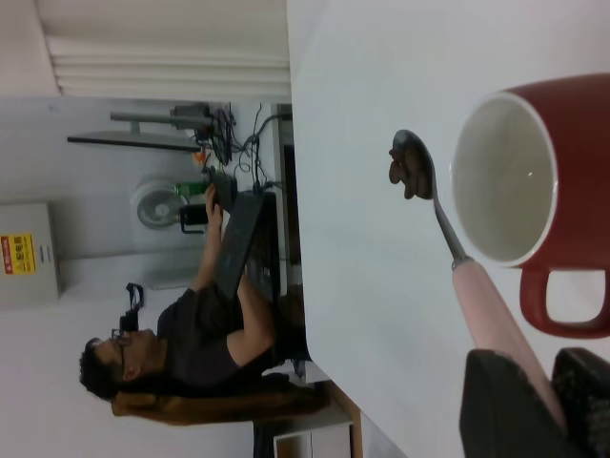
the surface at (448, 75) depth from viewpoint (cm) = 44.7
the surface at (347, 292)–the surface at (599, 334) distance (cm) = 43.7
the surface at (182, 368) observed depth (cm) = 173.2
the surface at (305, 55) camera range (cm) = 77.5
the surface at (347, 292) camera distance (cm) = 70.7
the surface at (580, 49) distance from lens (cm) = 31.8
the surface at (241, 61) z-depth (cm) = 83.1
